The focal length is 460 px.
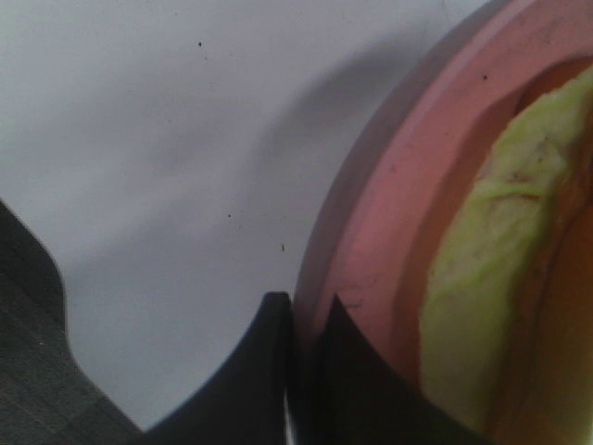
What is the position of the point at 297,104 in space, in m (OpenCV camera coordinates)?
(0.001, -0.049, 0.227)

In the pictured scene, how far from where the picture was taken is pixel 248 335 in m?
0.092

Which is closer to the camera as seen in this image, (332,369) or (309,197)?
(332,369)

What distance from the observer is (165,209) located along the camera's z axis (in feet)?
0.697

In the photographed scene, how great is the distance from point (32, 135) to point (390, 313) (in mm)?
151

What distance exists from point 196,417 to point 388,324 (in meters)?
0.068

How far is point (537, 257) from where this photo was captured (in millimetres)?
130

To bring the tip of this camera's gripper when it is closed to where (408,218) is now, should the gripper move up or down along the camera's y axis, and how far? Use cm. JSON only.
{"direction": "up", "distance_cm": 2.8}

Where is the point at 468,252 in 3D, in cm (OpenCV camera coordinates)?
(4.5, 1.2, 12.1)

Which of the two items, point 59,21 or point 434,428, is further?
point 59,21

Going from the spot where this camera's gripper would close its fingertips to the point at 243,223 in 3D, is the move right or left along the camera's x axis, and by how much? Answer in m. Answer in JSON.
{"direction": "left", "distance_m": 0.027}

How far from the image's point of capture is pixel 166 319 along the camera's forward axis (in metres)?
0.228

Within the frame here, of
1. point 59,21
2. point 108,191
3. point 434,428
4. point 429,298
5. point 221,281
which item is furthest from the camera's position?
point 221,281

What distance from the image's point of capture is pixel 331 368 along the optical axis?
0.081 metres

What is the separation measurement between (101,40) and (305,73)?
0.091 meters

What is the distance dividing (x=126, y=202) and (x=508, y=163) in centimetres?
15.4

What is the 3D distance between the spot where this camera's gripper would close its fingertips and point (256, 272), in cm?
12.5

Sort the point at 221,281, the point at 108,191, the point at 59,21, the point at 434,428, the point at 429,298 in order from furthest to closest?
the point at 221,281
the point at 108,191
the point at 59,21
the point at 429,298
the point at 434,428

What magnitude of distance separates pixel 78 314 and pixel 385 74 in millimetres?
191

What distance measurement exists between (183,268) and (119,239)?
0.034 metres

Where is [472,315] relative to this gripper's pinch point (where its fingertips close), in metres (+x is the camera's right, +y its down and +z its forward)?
(0.047, -0.001, 0.005)

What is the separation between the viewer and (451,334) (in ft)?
0.409

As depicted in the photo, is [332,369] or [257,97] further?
[257,97]

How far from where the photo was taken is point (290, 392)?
0.329 ft

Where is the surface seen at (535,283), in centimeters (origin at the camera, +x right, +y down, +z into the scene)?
(6.7, 2.2, 13.1)

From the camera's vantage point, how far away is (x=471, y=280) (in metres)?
0.123

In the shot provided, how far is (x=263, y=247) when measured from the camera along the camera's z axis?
24.1 centimetres
